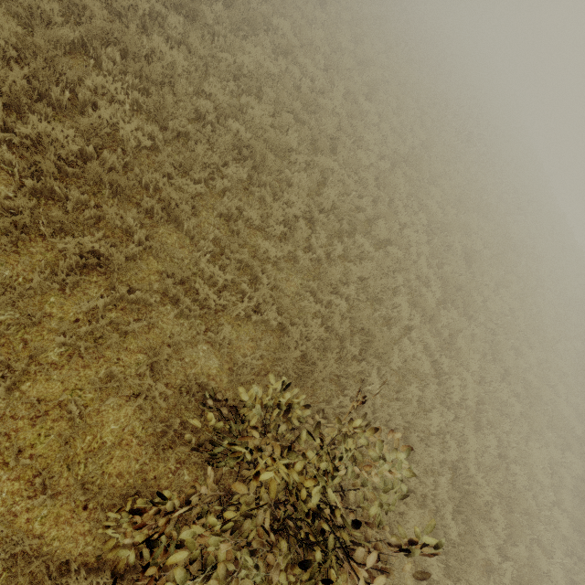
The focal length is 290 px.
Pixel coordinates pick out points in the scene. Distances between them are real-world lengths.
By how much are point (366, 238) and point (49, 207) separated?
711 centimetres

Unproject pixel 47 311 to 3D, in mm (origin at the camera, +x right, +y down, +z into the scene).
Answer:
(-3270, 251, 3912)

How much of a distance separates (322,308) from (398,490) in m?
3.66

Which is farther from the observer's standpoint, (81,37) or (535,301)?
(535,301)

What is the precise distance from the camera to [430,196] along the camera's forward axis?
12289 millimetres

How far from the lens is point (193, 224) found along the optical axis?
5.42 metres

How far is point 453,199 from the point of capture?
1338 centimetres

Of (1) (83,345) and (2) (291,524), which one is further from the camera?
(1) (83,345)

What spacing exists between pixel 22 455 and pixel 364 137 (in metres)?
12.7

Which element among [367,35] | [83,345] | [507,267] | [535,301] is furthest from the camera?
[367,35]

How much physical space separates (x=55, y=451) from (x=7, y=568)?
3.38 feet

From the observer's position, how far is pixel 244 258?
5727 mm

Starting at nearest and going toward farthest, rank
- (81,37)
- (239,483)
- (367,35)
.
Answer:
(239,483) → (81,37) → (367,35)

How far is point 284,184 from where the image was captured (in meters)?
7.14

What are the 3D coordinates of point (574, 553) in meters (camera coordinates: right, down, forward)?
(7.89, 7.30, 8.19)

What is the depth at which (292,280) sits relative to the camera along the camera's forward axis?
6508 millimetres

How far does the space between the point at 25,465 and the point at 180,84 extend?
6757 mm

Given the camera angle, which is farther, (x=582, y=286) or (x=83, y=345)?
(x=582, y=286)

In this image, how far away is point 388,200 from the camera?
1073 cm

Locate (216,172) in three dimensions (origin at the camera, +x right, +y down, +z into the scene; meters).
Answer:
(-1.61, -2.54, 6.18)

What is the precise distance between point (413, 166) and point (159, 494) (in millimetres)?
13595

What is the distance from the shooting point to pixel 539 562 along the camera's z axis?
6988 millimetres

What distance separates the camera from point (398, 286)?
8812 mm
